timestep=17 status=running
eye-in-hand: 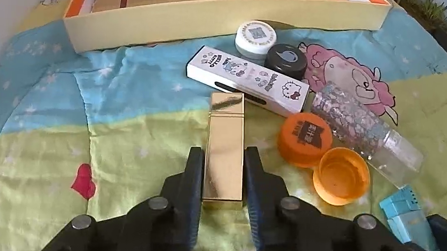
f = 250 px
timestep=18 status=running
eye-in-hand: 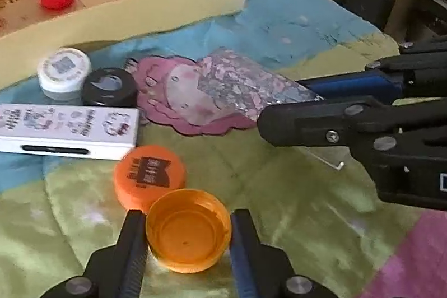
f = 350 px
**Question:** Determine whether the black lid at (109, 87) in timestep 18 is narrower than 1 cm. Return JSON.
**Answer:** {"answer": false}

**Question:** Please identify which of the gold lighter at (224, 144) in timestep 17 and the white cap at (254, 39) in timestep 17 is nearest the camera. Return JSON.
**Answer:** {"answer": "gold lighter"}

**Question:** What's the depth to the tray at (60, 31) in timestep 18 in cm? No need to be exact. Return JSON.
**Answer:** {"answer_cm": 18}

